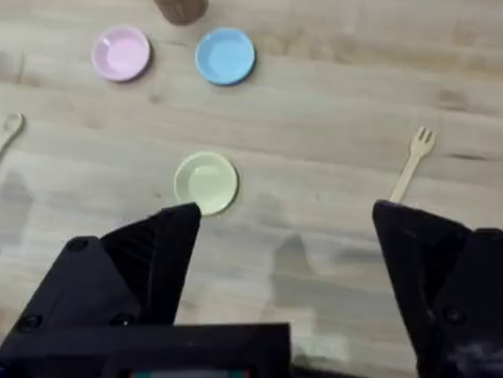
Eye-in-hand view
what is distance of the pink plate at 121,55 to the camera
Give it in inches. 20.5 in
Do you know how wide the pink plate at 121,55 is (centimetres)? 8.1 cm
